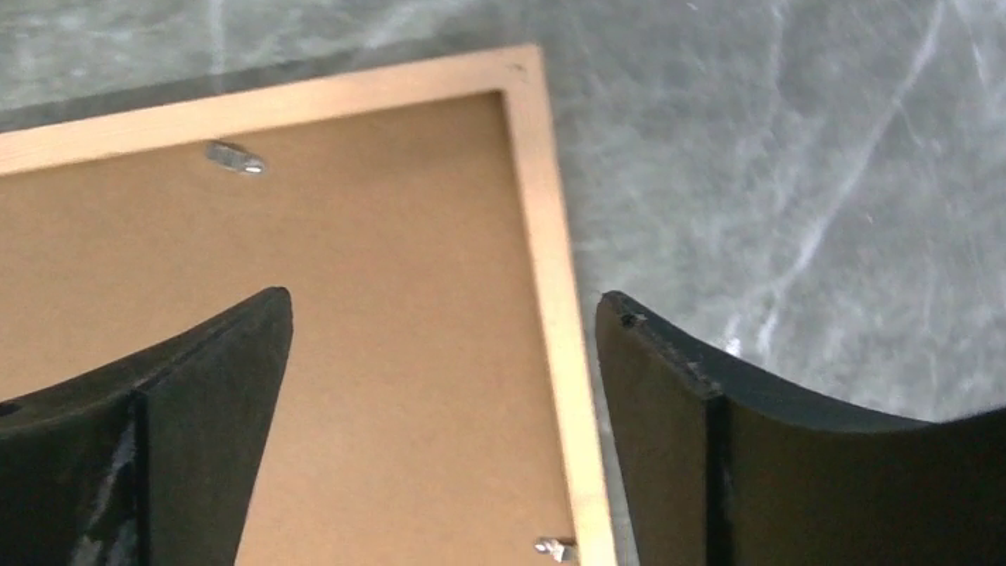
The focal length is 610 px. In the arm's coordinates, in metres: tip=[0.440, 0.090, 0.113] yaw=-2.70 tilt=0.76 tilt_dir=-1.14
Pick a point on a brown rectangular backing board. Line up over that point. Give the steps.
Brown rectangular backing board: pixel (44, 269)
Where the gripper would land: (451, 244)
Offset right in the image: about -0.163 m
Offset up in the image: about -0.008 m
Image right, in the arm's axes = (cos(yaw), sin(yaw)) = (cos(-2.70), sin(-2.70)) = (-0.904, -0.427)
Image up, in the arm's axes = (-sin(yaw), cos(yaw)) = (0.427, -0.904)
Move = offset right * image right + offset up * image up = -0.163 * (-0.904, -0.427) + (-0.008) * (0.427, -0.904) = (0.144, 0.077) m
Target = tip + move = (0.440, 0.090) + (0.144, 0.077) = (0.584, 0.167) m
Length of the move = sqrt(0.144^2 + 0.077^2) = 0.163 m
Lined up already (within 0.02 m)? 0.163 >= 0.02, so no
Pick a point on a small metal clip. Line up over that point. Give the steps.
Small metal clip: pixel (230, 156)
Where the gripper would land: (451, 244)
Offset right in the image: about -0.084 m
Offset up in the image: about 0.037 m
Image right, in the arm's axes = (cos(yaw), sin(yaw)) = (cos(-2.70), sin(-2.70)) = (-0.904, -0.427)
Image up, in the arm's axes = (-sin(yaw), cos(yaw)) = (0.427, -0.904)
Move = offset right * image right + offset up * image up = -0.084 * (-0.904, -0.427) + 0.037 * (0.427, -0.904) = (0.092, 0.002) m
Target = tip + move = (0.440, 0.090) + (0.092, 0.002) = (0.532, 0.092) m
Length of the move = sqrt(0.092^2 + 0.002^2) = 0.092 m
Lined up already (within 0.02 m)? 0.092 >= 0.02, so no
